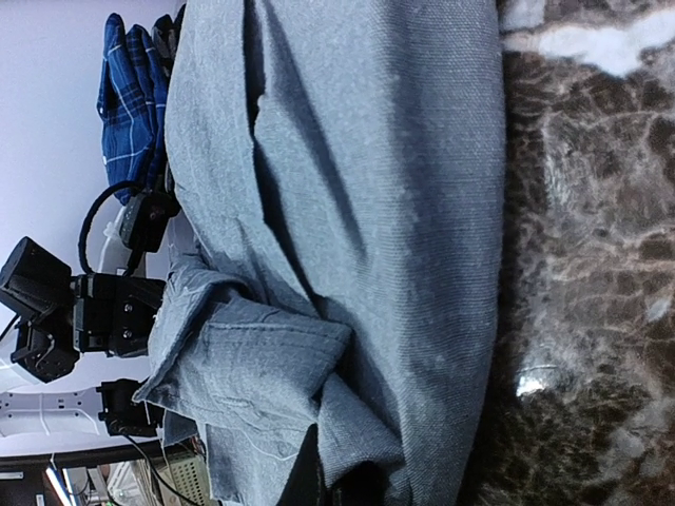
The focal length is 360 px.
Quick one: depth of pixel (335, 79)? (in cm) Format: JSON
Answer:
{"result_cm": 7}
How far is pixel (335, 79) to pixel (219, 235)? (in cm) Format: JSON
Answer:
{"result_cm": 10}
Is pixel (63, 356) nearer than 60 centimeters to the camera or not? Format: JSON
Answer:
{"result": true}
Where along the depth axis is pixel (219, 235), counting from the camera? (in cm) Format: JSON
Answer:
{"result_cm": 15}
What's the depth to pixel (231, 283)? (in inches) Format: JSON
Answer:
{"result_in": 5}
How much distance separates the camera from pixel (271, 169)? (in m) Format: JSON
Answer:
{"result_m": 0.10}
